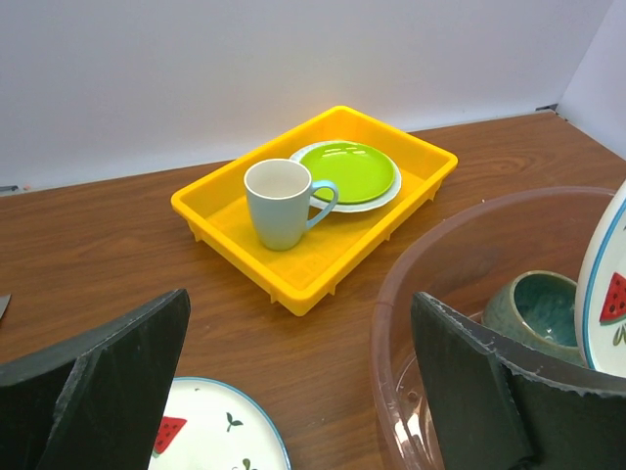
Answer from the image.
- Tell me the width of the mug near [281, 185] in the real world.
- about 113 mm
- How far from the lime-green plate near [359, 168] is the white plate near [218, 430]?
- about 419 mm
